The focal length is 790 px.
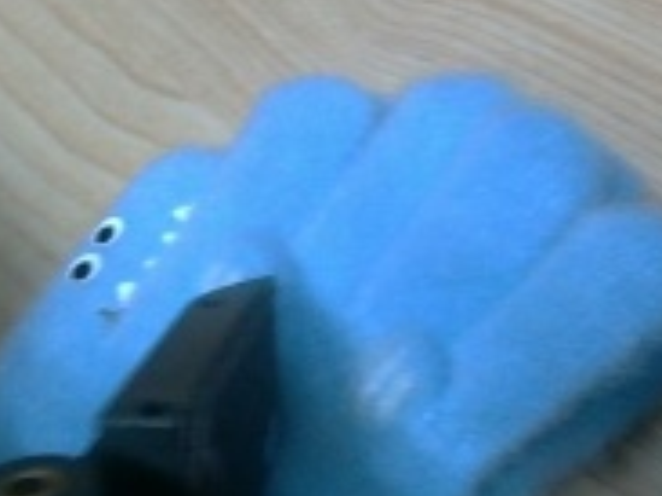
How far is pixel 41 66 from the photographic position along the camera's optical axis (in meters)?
0.169

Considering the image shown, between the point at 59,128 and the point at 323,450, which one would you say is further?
the point at 59,128

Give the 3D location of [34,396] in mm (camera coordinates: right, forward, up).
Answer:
(-36, 99, -18)

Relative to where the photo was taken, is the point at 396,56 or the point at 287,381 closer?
the point at 287,381

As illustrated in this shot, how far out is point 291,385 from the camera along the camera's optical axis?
0.292 ft

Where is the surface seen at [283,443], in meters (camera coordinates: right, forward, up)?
(-0.005, 0.086, -0.022)

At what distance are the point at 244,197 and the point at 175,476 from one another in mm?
45

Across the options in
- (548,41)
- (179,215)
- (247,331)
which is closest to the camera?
(247,331)

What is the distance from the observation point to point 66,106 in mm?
162

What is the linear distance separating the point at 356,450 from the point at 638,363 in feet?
0.113

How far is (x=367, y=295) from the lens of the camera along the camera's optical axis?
10.1 centimetres

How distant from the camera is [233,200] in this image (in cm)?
10.3

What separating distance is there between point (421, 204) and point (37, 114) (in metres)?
0.091

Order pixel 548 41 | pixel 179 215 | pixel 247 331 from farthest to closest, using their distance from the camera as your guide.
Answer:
pixel 548 41, pixel 179 215, pixel 247 331

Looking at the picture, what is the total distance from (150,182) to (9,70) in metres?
0.079

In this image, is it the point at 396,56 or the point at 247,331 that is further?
the point at 396,56

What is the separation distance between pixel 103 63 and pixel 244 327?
0.102m

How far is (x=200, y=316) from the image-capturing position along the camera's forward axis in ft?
0.274

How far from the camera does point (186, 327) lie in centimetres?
8.1

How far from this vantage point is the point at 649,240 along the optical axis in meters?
0.088

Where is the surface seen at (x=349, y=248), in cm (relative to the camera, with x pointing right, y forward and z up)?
(0.3, 10.7, 0.0)

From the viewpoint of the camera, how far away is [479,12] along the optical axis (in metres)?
0.148

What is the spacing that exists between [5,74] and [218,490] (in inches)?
5.06
